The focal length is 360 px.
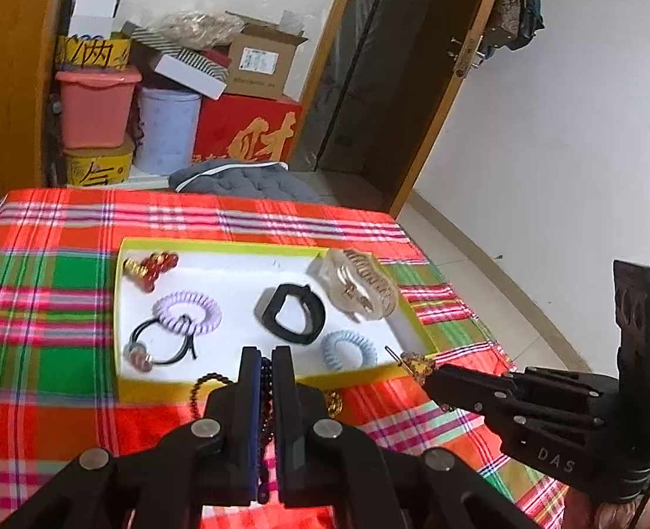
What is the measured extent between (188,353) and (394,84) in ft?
6.951

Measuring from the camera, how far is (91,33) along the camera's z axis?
596 mm

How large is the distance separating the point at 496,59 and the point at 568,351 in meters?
1.575

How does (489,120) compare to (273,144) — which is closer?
(273,144)

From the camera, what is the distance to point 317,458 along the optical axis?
0.075 meters

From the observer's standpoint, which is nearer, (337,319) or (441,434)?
(441,434)

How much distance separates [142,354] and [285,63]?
3.738ft

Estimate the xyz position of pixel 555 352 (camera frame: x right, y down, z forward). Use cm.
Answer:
(122.5, 45.1, 157.4)

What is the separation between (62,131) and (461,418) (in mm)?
983

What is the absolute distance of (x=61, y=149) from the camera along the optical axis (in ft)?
2.240

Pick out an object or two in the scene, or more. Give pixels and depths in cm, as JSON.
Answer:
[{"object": "worktop", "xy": [26, 321], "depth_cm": 21.1}, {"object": "stacked boxes", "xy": [267, 57], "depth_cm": 102.5}]

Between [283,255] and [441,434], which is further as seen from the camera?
[283,255]

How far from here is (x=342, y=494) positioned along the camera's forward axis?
0.066m

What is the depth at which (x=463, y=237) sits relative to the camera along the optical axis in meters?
1.979

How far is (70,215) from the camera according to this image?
32.4cm

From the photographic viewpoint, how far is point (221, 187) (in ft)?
2.987

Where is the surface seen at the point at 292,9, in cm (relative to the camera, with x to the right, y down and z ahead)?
(-8.3, -93.5, 108.2)

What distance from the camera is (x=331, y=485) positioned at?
0.226 feet
